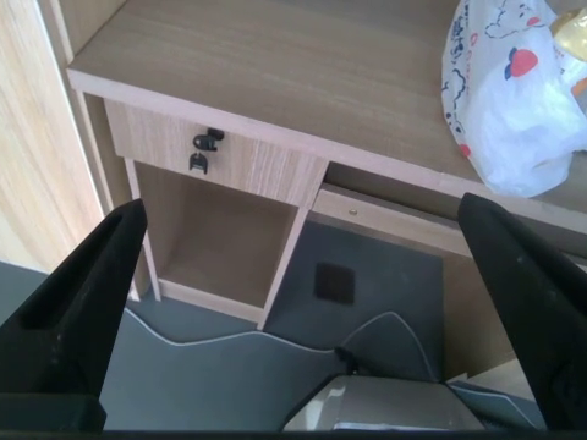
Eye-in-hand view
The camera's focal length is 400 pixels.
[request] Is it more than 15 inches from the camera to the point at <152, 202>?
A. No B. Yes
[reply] B
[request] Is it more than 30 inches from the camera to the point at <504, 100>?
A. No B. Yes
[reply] A
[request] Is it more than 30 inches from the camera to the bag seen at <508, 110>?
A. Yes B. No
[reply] B
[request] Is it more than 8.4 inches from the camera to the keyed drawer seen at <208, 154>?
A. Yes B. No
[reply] A
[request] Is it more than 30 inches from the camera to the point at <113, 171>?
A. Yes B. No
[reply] B
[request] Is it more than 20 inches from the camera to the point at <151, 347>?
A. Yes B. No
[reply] A
